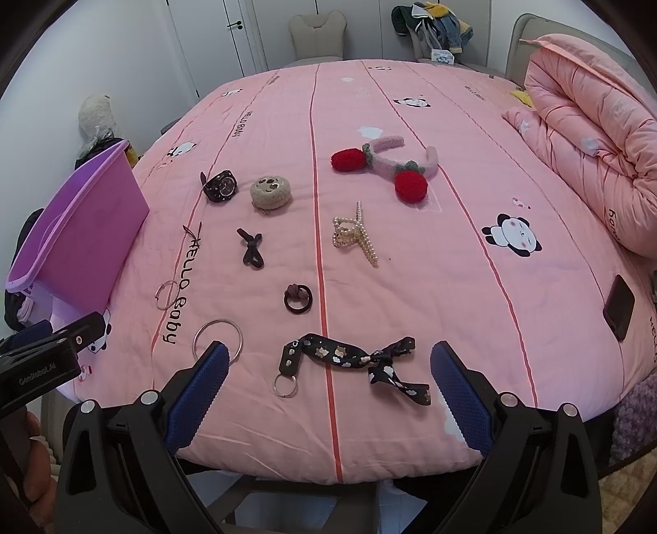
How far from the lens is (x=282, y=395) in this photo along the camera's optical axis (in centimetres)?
25.3

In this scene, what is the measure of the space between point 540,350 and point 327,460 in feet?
0.969

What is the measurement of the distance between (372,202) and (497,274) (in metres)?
0.226

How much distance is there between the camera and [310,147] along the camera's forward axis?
1.706 ft

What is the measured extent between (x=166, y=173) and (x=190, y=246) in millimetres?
353

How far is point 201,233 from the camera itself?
408mm

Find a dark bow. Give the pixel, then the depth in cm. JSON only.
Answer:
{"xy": [251, 246], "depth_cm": 36.2}

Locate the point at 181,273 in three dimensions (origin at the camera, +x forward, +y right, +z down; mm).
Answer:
(365, -244, -12)

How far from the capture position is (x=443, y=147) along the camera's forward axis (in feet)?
1.597

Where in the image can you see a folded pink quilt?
(591, 156)

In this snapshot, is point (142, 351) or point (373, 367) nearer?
point (373, 367)

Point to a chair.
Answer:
[317, 35]

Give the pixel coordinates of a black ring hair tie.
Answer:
(297,299)

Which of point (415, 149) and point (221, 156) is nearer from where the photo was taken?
point (415, 149)

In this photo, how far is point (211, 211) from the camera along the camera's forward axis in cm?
43.7

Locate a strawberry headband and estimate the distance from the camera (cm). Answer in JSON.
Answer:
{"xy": [386, 168], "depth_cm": 41.4}

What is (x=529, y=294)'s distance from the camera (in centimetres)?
27.9

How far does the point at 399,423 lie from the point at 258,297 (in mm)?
232

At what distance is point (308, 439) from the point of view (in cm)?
22.7

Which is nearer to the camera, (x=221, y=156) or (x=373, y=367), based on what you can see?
(x=373, y=367)

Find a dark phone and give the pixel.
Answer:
[619, 307]

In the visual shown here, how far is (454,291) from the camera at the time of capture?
29.8 cm

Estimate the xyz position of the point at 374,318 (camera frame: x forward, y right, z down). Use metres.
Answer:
(0.293, 0.053, 0.044)
